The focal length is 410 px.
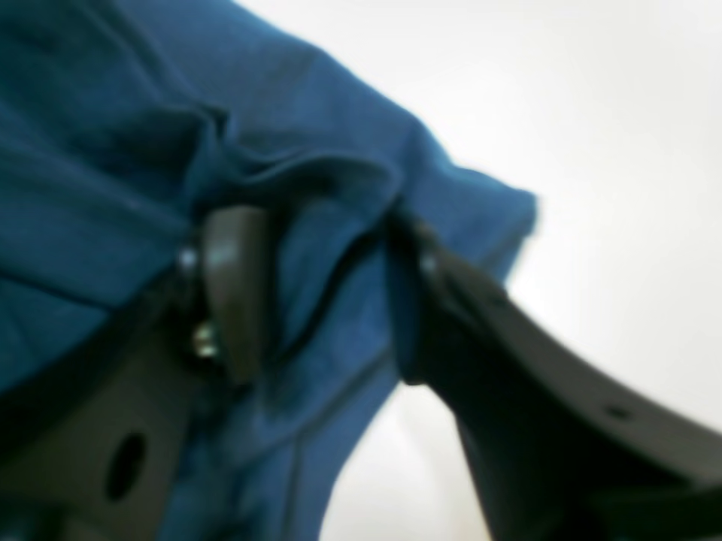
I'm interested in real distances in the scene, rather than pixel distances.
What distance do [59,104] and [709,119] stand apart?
0.209 metres

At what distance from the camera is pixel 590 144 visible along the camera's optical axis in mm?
146

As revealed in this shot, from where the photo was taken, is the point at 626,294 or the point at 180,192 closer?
the point at 180,192

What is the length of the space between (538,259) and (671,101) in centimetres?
7.2

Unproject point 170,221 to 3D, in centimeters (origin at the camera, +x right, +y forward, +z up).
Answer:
(-5.1, 10.5, 1.3)

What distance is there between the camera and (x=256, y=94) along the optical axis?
4.11 inches

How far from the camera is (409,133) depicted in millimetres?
118

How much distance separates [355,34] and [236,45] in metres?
0.034

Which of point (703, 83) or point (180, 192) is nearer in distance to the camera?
point (180, 192)

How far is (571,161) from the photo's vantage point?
14.5cm

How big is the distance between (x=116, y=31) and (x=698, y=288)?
0.215 m

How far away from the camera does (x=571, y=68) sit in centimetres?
13.8

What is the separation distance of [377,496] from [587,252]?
0.113m

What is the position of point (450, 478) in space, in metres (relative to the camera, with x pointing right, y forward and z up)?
(0.032, 0.152, -0.075)

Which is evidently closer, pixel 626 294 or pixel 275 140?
pixel 275 140

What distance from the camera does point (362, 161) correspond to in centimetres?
11.2

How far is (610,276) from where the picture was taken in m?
0.158

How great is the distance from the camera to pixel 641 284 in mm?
163

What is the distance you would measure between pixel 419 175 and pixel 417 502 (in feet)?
0.376

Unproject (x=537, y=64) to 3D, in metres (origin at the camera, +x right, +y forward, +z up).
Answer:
(0.055, 0.134, 0.065)

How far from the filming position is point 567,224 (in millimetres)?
149
